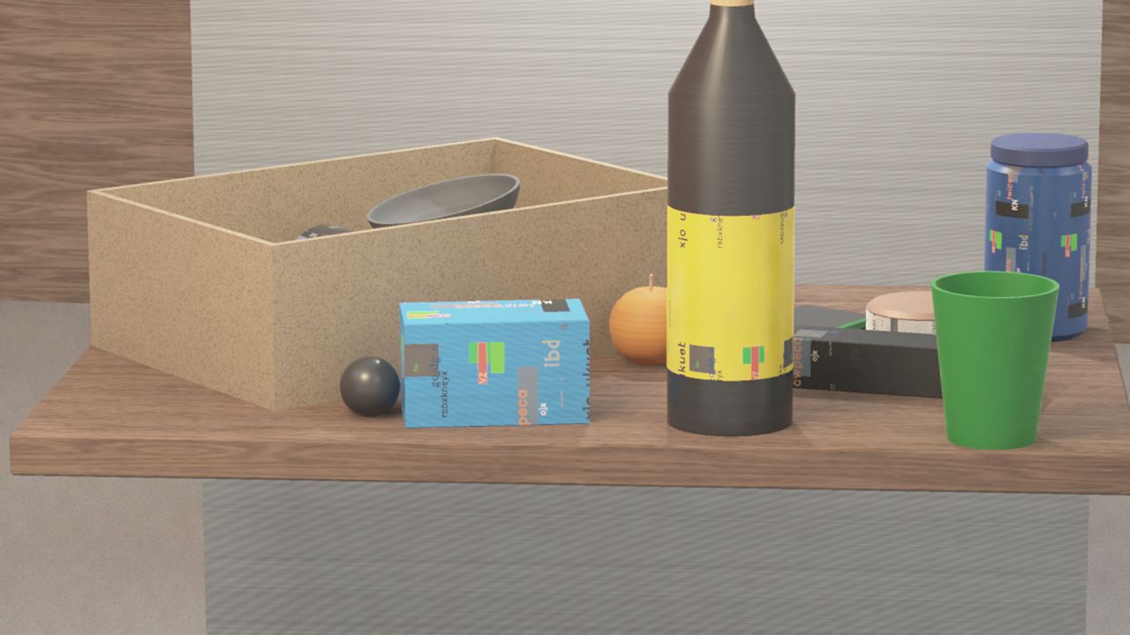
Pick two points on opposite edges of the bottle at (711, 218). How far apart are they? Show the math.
Real size ≈ 8.7 cm
Edges: (667, 218), (794, 218)
Size in pixels = 794 - 667 = 127 px
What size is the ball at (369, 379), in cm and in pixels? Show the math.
Real size ≈ 4.2 cm
Edges: (369, 356), (369, 416)
Size in pixels = 416 - 356 = 60 px
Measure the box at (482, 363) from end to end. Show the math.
Real size ≈ 13.1 cm
Edges: (400, 365), (588, 361)
Size in pixels = sqrt((588 - 400)^2 + (365 - 361)^2) = 188 px
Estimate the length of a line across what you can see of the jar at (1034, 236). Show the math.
Real size ≈ 7.9 cm
Edges: (984, 235), (1089, 238)
Size in pixels = sqrt((1089 - 984)^2 + (238 - 235)^2) = 105 px
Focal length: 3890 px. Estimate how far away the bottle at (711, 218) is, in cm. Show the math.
Distance from the camera = focal length * real size / size in pixels = 3890 * 8.7 / 127 = 266.5 cm
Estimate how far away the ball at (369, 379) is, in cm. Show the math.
Distance from the camera = focal length * real size / size in pixels = 3890 * 4.2 / 60 = 272.3 cm
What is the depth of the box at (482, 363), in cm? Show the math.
Distance from the camera = focal length * real size / size in pixels = 3890 * 13.1 / 188 = 271.1 cm
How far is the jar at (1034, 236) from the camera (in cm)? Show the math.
Distance from the camera = focal length * real size / size in pixels = 3890 * 7.9 / 105 = 292.7 cm
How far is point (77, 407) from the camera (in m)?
2.773
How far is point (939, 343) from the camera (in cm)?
265.1
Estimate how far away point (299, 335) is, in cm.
275.9
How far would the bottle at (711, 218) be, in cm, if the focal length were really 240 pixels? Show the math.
Distance from the camera = focal length * real size / size in pixels = 240 * 8.7 / 127 = 16.4 cm
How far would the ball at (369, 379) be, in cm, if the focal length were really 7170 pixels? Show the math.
Distance from the camera = focal length * real size / size in pixels = 7170 * 4.2 / 60 = 501.9 cm
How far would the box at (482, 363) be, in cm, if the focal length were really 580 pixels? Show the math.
Distance from the camera = focal length * real size / size in pixels = 580 * 13.1 / 188 = 40.4 cm
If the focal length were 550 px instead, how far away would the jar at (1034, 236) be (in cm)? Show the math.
Distance from the camera = focal length * real size / size in pixels = 550 * 7.9 / 105 = 41.4 cm
